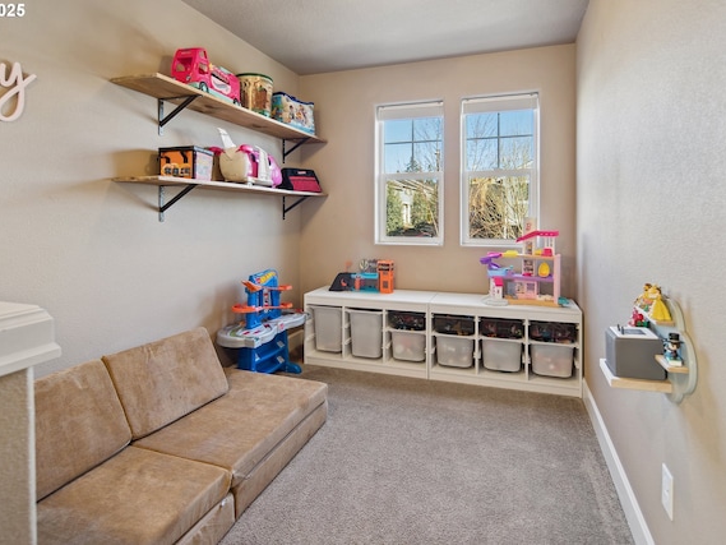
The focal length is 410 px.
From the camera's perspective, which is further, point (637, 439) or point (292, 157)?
point (292, 157)

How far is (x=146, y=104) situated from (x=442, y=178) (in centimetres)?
236

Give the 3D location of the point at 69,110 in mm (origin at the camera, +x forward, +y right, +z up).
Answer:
(2016, -1407, 778)

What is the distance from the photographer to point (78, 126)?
2059mm

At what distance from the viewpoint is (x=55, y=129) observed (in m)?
1.96

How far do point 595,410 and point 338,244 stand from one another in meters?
2.54

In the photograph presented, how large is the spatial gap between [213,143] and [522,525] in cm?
293

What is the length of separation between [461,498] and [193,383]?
1.49 metres

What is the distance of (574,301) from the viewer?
324 centimetres

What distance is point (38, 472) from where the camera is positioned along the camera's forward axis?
1.50 meters

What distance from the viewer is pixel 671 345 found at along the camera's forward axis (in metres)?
1.19

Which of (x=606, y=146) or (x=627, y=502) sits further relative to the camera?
(x=606, y=146)

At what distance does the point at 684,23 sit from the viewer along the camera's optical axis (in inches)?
46.8

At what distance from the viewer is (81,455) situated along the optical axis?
1.66 metres

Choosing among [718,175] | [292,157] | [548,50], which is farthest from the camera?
[292,157]

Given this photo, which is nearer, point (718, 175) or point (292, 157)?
point (718, 175)

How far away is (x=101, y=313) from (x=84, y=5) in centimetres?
154

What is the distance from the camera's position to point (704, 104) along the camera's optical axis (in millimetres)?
1066

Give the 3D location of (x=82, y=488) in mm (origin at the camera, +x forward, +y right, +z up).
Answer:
(1563, -1045, -804)

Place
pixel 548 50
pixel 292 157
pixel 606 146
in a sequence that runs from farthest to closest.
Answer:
pixel 292 157
pixel 548 50
pixel 606 146

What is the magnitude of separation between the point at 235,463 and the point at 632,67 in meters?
2.35

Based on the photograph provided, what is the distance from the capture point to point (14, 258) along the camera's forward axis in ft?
5.99

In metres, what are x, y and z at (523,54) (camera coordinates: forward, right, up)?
(3.37, 1.33, 1.81)
